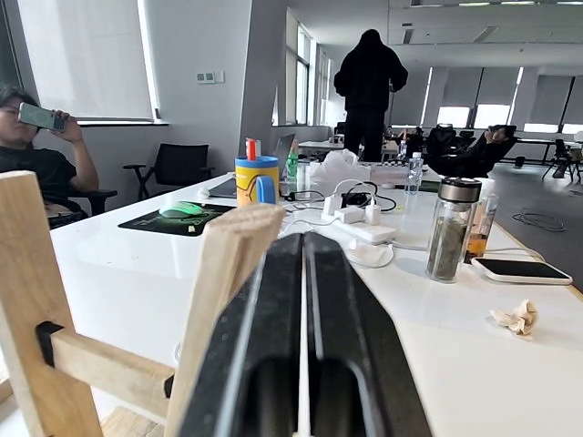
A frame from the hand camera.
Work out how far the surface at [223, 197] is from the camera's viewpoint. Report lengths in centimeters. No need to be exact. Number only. 105
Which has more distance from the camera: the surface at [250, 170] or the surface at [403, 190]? surface at [403, 190]
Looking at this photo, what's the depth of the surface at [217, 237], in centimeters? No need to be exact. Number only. 10
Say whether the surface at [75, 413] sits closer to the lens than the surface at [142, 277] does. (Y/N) Y
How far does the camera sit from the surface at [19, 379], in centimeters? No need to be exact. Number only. 17
